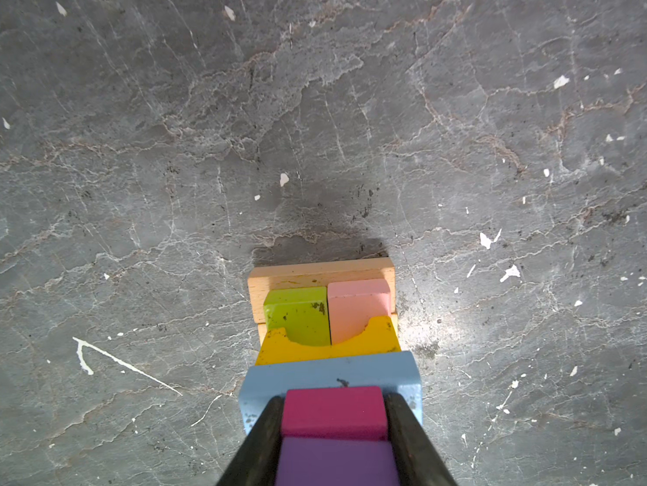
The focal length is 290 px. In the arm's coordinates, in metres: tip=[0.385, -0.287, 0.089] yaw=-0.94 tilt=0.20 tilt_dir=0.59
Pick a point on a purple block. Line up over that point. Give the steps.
Purple block: at (328, 470)
Spot straight below the gripper: (333, 416)
Offset right in the image ≈ -0.001 m
Offset up in the image ≈ 0.006 m, ignoring height (the point only appears below the landing spot because of the viewpoint)
Image right, in the arm's axes = (cos(yaw), sin(yaw)) = (cos(-0.94), sin(-0.94)) = (0.590, -0.808)
Image up, in the arm's axes = (-sin(yaw), cos(yaw)) = (0.808, 0.590)
Move = offset right × image right + offset up × image up = -0.001 × (0.590, -0.808) + 0.006 × (0.808, 0.590) = (0.004, 0.004) m
Target = tip + move = (0.385, -0.287) + (0.004, 0.004) = (0.389, -0.283) m
Length of the move = √(0.004² + 0.004²) = 0.006 m
Lined up before the move (within 0.02 m)? 0.006 < 0.02, so yes
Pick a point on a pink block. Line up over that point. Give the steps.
Pink block: at (343, 412)
Spot straight below the gripper: (333, 416)
Offset right in the image ≈ 0.003 m
Offset up in the image ≈ 0.010 m
Image right, in the arm's axes = (cos(yaw), sin(yaw)) = (cos(-0.94), sin(-0.94)) = (0.590, -0.808)
Image up, in the arm's axes = (-sin(yaw), cos(yaw)) = (0.808, 0.590)
Move = offset right × image right + offset up × image up = 0.003 × (0.590, -0.808) + 0.010 × (0.808, 0.590) = (0.010, 0.003) m
Target = tip + move = (0.385, -0.287) + (0.010, 0.003) = (0.395, -0.284) m
Length of the move = √(0.010² + 0.003²) = 0.010 m
Lined up before the move (within 0.02 m)? 0.010 < 0.02, so yes
